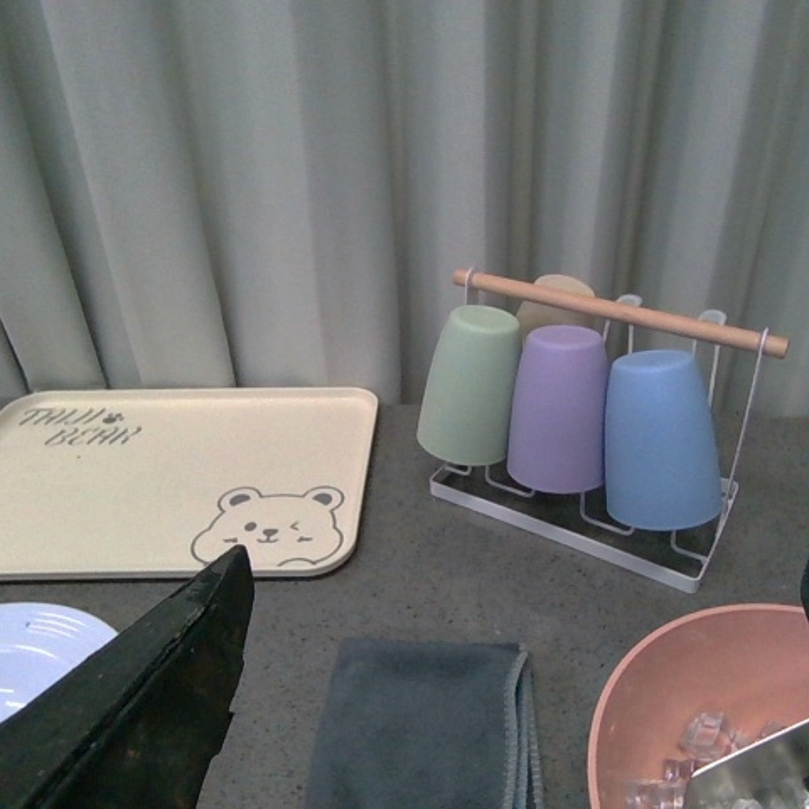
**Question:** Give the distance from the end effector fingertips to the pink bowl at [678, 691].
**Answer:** 28.5 centimetres

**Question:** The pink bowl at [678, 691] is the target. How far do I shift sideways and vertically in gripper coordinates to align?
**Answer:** 10.2 centimetres right / 22.2 centimetres down

